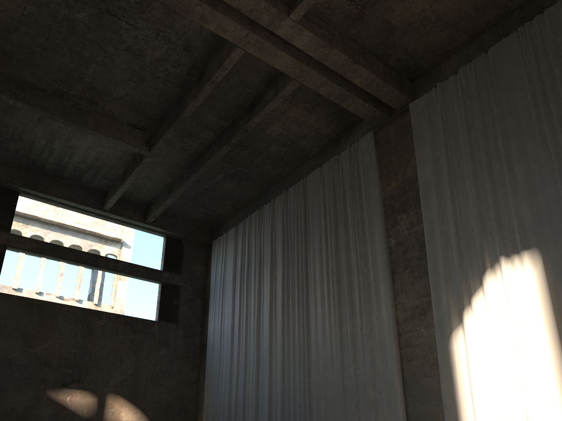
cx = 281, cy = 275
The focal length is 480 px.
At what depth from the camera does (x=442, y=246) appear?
9119 millimetres

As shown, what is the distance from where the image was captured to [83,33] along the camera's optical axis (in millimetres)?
9793

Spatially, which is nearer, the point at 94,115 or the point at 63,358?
the point at 94,115

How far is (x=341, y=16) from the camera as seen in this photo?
942 cm

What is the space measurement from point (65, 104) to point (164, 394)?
8.77m

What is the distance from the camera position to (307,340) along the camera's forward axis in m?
11.7

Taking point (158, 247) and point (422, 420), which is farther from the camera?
point (158, 247)

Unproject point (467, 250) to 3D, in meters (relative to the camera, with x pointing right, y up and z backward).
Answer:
(3.36, 0.45, -8.67)

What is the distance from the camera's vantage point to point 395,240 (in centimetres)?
1036

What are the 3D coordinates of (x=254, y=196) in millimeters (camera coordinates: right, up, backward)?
(-847, 2573, -15666)

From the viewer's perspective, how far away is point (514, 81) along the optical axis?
28.5ft

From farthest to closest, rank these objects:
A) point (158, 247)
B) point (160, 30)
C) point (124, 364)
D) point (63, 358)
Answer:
point (158, 247)
point (124, 364)
point (63, 358)
point (160, 30)

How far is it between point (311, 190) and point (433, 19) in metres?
4.98

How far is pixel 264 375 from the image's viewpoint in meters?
12.9

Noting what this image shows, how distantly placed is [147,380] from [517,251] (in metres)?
11.3

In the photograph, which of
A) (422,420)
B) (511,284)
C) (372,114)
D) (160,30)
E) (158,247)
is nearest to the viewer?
(511,284)

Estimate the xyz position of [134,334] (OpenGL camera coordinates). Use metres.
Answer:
(-4.61, -1.85, -15.14)

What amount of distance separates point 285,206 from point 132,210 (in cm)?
553

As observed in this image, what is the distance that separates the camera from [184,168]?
14186 mm

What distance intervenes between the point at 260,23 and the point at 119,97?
4335mm

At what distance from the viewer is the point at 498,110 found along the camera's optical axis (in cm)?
883

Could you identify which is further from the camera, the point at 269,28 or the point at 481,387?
the point at 269,28

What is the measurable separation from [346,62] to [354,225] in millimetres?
3504
